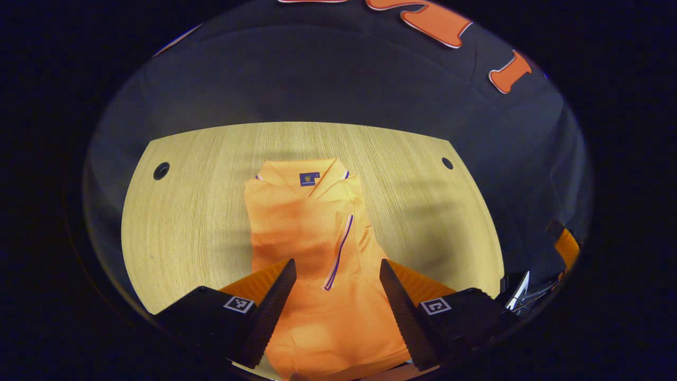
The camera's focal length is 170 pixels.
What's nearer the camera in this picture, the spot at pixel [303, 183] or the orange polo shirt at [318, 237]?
The orange polo shirt at [318, 237].
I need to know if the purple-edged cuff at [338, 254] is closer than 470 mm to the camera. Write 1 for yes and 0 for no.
1
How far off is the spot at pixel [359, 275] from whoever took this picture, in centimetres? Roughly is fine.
Roughly 25 cm.
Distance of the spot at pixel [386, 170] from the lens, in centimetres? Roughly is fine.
Roughly 39 cm.
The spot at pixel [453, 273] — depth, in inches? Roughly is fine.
Roughly 11 in.
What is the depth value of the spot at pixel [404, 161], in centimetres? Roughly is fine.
Roughly 42 cm.
